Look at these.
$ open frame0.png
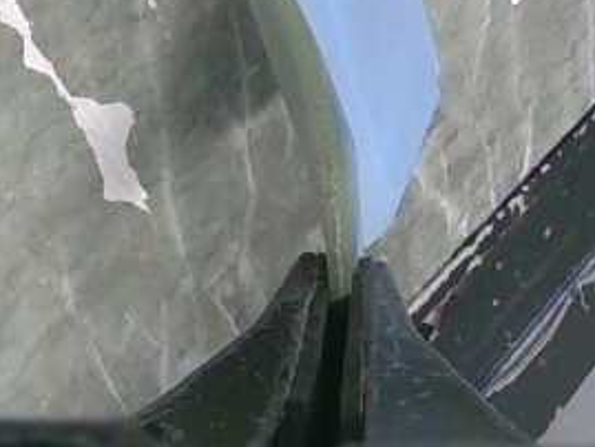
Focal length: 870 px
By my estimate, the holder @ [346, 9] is 0.188 m from the camera.
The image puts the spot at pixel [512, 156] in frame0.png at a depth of 0.355 m.
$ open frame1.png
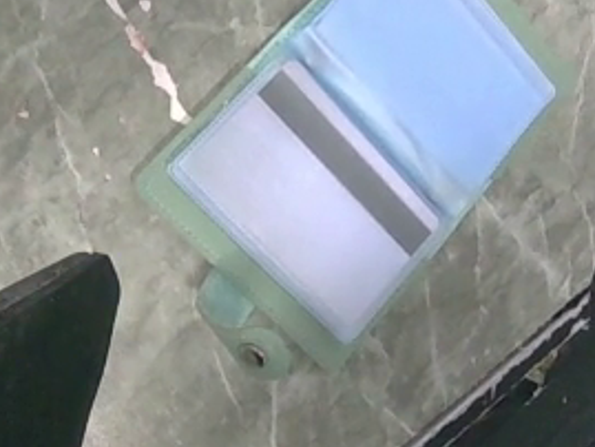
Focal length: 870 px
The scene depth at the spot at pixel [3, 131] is 0.286 m.
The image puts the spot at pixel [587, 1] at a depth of 0.361 m.
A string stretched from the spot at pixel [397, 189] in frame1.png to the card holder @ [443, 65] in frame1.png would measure 0.051 m.
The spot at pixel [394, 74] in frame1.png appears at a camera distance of 0.321 m.
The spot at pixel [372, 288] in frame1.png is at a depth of 0.328 m.
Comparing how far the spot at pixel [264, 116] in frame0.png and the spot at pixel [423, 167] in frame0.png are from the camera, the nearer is the spot at pixel [264, 116] in frame0.png.
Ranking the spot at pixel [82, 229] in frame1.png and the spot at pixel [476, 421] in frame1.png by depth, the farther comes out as the spot at pixel [476, 421] in frame1.png.
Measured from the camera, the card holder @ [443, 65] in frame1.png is 0.327 m away.
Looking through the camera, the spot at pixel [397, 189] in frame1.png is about 0.327 m away.
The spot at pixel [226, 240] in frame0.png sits 0.282 m from the camera.
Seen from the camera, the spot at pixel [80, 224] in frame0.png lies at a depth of 0.252 m.
